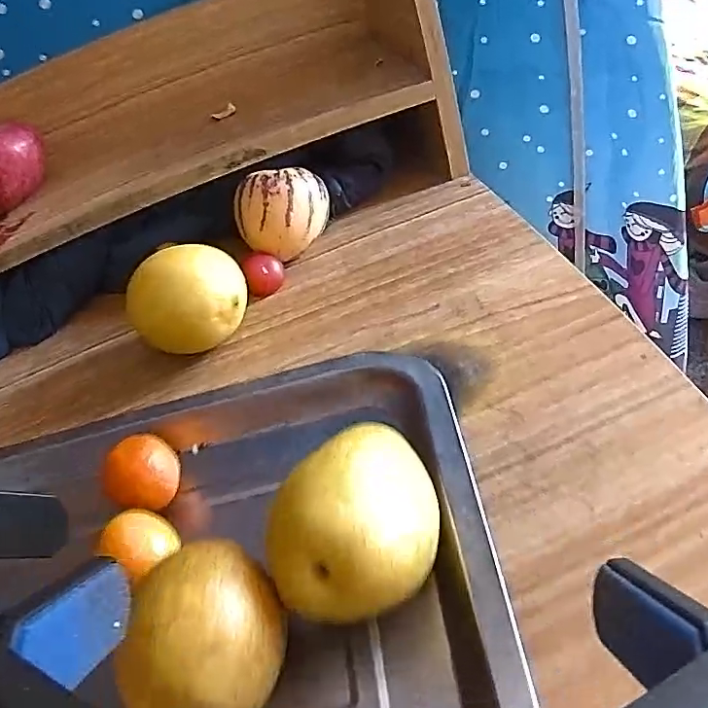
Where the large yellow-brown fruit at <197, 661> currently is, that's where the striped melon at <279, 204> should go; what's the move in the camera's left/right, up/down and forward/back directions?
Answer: 0.2 cm left, 17.4 cm down, 19.0 cm back.
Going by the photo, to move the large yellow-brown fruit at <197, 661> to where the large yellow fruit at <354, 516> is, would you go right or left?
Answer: Right.
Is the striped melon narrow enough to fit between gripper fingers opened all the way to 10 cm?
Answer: Yes.
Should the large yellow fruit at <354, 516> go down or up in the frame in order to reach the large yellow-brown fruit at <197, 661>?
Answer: Down.
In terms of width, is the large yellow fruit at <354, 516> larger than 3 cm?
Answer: Yes.
